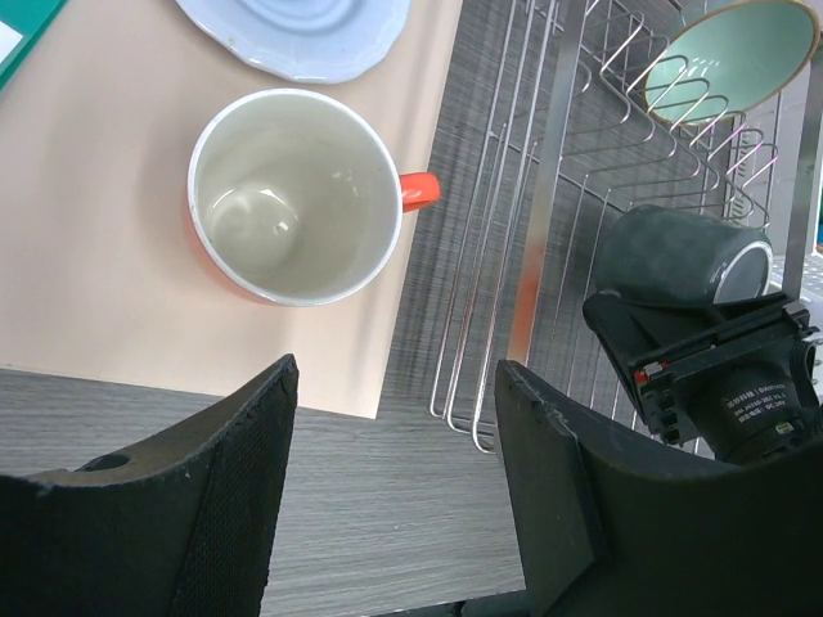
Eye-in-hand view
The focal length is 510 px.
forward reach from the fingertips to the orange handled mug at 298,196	15 cm
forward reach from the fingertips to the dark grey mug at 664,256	19 cm
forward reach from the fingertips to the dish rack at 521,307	8 cm
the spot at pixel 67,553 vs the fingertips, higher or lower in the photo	Lower
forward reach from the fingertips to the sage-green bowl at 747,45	33 cm
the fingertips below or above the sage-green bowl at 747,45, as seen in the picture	Below
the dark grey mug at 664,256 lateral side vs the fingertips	Right
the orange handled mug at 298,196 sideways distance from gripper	6 cm left
